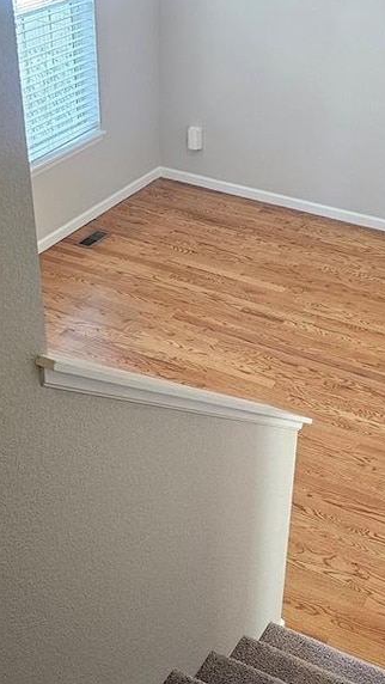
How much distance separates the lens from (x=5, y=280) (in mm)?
1472

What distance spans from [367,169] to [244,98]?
0.94 m

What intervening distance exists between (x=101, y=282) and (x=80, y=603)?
3.42 metres

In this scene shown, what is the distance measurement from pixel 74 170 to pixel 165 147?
41.8 inches

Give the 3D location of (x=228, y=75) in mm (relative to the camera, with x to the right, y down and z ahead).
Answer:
(242, -1714, 6045)

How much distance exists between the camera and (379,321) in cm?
506

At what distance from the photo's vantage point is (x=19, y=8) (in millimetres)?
4731

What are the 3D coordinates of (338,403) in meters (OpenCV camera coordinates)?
(0.72, 0.30, 4.45)

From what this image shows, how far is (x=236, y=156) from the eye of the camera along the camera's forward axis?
6251mm

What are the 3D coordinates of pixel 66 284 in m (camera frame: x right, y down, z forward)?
(-0.71, -0.32, 5.22)

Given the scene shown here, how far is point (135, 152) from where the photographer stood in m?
6.22

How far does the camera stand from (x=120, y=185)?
616 centimetres

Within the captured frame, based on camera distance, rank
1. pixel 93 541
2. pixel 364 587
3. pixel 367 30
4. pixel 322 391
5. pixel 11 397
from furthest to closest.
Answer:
pixel 367 30 > pixel 322 391 > pixel 364 587 > pixel 93 541 > pixel 11 397

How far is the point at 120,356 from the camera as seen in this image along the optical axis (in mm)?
4629

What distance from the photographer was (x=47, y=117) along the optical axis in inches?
207

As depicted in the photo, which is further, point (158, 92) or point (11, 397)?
point (158, 92)

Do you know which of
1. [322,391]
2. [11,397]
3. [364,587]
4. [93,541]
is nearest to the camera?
[11,397]

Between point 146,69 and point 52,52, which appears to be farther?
point 146,69

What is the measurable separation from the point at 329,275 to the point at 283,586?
2.43 metres

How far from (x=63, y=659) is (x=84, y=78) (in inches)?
165

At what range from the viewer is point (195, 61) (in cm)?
612

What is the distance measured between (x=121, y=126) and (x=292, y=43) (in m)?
1.18

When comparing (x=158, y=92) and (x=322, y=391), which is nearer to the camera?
(x=322, y=391)
